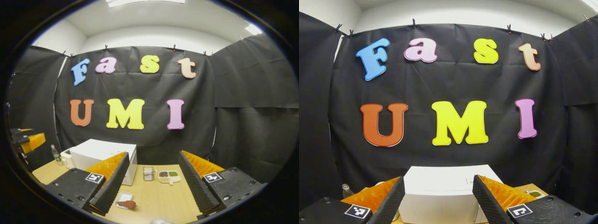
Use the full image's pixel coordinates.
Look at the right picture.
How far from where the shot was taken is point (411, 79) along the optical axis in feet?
2.67

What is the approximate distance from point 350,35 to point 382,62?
469 mm

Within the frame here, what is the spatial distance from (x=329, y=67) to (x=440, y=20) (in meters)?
0.89

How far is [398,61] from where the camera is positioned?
817 mm

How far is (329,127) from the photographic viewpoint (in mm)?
663

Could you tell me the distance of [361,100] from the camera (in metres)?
0.75

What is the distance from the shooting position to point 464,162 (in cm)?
79.2

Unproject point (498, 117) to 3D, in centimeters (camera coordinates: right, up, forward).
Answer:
(30.5, -3.5, 83.3)

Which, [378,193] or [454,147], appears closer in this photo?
[378,193]

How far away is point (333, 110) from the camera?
0.67 m

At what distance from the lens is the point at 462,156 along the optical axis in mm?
794

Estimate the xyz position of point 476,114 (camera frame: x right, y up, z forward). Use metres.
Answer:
(0.165, -0.016, 0.824)

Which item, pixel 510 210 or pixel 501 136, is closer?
pixel 510 210

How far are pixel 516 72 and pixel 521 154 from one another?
2.024 ft

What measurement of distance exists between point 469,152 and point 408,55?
2.566 ft

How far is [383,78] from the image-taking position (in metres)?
0.79

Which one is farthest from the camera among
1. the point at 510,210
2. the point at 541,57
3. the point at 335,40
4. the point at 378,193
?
the point at 541,57

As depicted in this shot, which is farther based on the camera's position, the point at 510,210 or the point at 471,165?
the point at 471,165

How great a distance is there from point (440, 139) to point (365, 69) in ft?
2.27

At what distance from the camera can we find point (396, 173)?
2.382 ft

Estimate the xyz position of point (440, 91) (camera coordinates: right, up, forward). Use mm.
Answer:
(-44, 135, 823)

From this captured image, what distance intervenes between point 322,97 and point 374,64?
0.42 m

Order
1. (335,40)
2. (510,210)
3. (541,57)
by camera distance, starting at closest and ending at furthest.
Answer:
(510,210) → (335,40) → (541,57)
